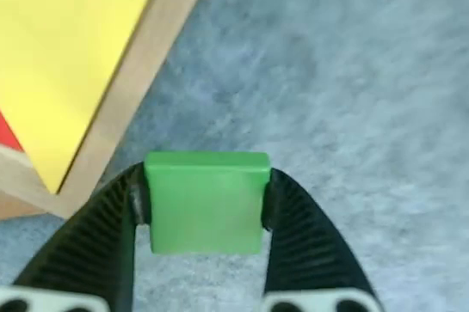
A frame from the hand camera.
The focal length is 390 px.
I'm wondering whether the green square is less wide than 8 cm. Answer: Yes.
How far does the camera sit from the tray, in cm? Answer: Its depth is about 10.9 cm.
